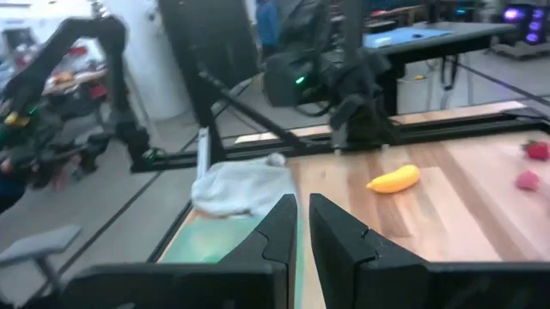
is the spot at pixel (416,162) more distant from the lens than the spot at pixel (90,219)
no

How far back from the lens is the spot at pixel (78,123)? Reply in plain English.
Somewhere near 353.4cm.

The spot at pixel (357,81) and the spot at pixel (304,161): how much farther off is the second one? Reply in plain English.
Approximately 23.9cm.

